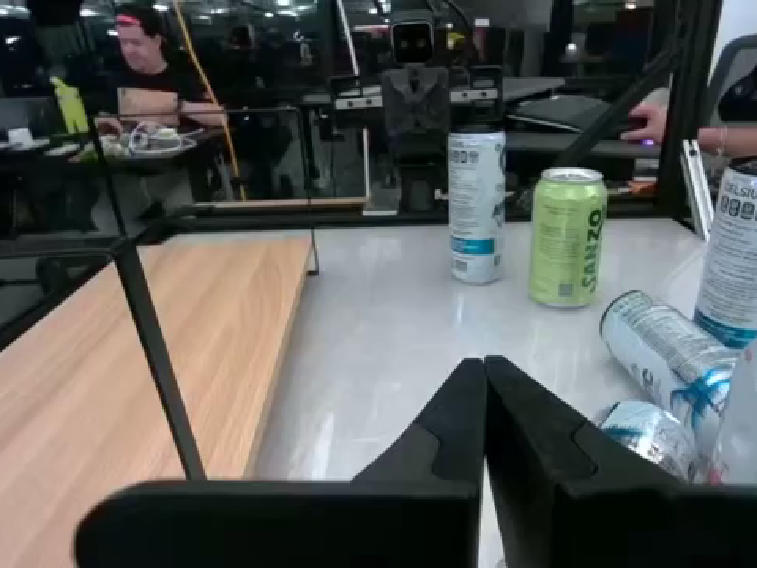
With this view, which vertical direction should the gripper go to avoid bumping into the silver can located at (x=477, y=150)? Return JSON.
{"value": "down"}
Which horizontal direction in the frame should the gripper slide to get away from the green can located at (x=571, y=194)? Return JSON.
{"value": "left"}
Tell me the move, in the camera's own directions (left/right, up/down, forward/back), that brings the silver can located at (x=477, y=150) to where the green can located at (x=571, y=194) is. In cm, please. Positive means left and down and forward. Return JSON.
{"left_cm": -7.7, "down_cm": 5.1, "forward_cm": -4.8}
